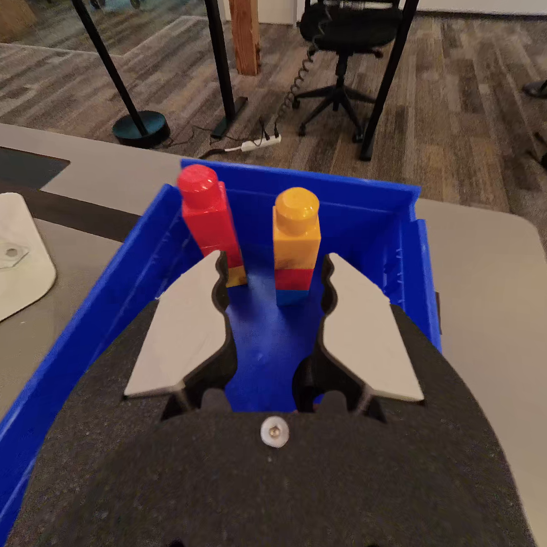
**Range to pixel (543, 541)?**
It's 15.7 centimeters away.

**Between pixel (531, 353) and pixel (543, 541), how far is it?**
It's about 13.7 centimeters.

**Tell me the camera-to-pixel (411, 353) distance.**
Maybe 7.1 centimeters.

